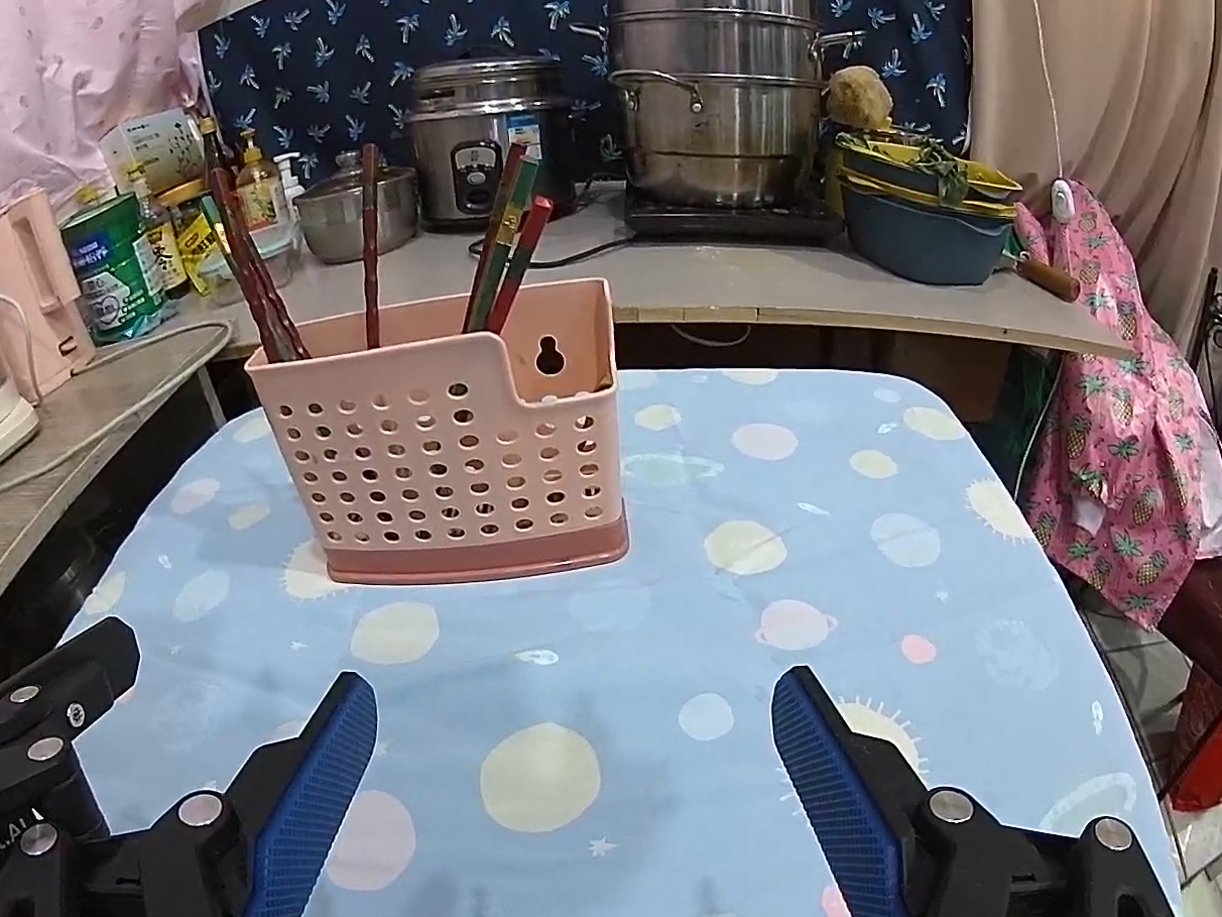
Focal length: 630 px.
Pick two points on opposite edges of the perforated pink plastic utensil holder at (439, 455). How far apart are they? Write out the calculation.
Physical size ≈ 15.8 cm
Opposite edges: (423, 301), (463, 581)
Size in the image = √((463 − 423)² + (581 − 301)²) = 283 px
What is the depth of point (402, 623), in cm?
33.0
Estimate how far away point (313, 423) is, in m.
0.295
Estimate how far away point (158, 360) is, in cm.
54.5
